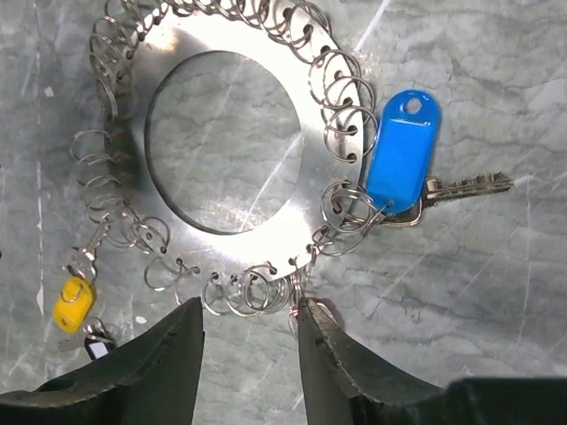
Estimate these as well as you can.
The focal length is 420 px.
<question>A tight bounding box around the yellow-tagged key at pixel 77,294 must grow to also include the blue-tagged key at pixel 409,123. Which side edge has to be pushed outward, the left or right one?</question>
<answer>Right</answer>
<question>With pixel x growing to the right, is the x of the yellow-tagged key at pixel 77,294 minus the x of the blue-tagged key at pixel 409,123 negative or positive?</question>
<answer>Negative</answer>
